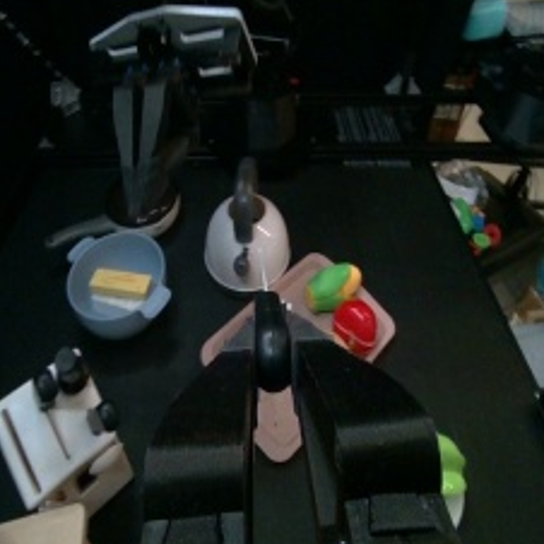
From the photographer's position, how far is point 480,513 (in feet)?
1.205

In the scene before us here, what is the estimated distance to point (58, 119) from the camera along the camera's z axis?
0.775m

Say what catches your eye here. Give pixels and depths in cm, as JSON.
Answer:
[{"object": "kettle", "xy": [244, 244], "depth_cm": 48.5}, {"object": "blue bowl", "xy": [119, 278], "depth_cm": 47.8}]

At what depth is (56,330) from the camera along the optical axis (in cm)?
47.8

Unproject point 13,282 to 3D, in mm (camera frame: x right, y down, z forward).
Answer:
(-366, 12, 521)

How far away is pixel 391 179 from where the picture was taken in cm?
66.9

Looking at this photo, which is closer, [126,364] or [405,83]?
[126,364]

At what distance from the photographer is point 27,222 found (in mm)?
591

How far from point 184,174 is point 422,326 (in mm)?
432

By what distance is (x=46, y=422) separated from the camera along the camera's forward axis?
281mm

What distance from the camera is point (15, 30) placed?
25.95 inches

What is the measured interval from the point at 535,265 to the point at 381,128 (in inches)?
17.83

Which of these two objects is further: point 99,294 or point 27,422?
point 99,294

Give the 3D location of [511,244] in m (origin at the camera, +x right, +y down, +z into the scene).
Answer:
(0.510, -0.044, 0.809)

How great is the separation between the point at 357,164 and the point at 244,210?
0.308m

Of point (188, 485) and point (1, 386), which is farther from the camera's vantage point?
point (1, 386)

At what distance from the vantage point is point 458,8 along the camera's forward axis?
810 mm

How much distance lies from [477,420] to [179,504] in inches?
17.26
